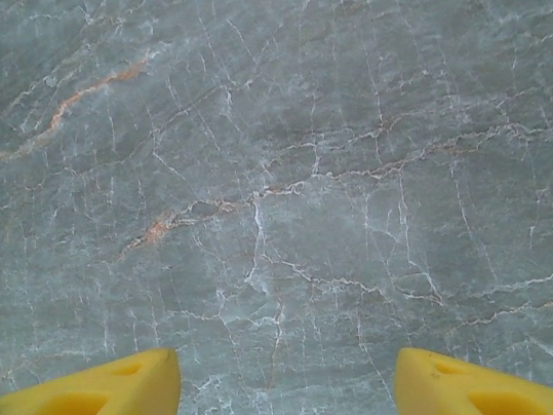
### Tell me the distance from the viewpoint to the point at (82,310). Measure in centimeters. Format: JSON
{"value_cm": 23.6}

### Tell me the distance from the viewpoint to the point at (129,244). Measure in centimeters. Format: JSON
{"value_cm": 22.8}

### Tell me the distance from the viewpoint to the point at (462,284). Measure in centimeters. Format: JSON
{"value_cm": 16.1}

